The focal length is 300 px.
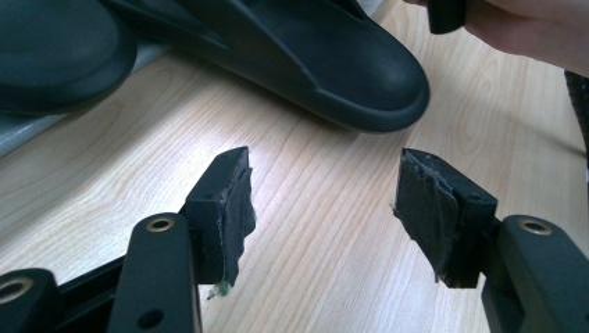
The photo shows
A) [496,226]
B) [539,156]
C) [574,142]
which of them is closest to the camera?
[496,226]

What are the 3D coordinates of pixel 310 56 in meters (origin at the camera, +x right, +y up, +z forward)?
(0.011, 0.077, 0.210)

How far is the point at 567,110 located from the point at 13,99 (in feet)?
1.627

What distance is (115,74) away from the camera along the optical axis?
0.539 ft

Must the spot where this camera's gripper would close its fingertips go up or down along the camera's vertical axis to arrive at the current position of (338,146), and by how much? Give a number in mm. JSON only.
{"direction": "up", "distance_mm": 23}

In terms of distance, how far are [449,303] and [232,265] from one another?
0.167 metres

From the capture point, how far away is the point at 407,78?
217 millimetres

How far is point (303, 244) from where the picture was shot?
0.590ft

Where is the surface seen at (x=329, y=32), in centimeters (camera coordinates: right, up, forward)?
(2.6, 10.0, 22.5)

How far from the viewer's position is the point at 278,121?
219mm

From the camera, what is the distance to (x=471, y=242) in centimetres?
7.3

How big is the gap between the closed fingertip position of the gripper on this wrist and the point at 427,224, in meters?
0.040

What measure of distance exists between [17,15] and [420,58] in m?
0.316

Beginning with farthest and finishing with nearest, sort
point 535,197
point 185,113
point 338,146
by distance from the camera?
point 535,197 → point 338,146 → point 185,113

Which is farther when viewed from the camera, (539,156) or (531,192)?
(539,156)

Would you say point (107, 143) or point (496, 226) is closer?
point (496, 226)

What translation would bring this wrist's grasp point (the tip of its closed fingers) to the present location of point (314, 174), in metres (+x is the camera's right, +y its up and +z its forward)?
(0.004, 0.002, 0.092)

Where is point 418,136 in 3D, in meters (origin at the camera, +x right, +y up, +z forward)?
(0.105, 0.025, 0.254)

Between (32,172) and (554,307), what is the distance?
21.0 centimetres

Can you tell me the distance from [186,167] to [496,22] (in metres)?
0.219

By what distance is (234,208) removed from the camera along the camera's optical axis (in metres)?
0.082

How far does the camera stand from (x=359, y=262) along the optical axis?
0.185 metres

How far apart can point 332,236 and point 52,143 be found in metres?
0.170

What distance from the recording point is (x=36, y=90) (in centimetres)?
14.2

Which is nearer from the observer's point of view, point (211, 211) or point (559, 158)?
point (211, 211)

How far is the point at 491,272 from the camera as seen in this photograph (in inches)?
2.76

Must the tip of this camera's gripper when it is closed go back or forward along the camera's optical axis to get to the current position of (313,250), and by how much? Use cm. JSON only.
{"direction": "forward", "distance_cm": 6.6}
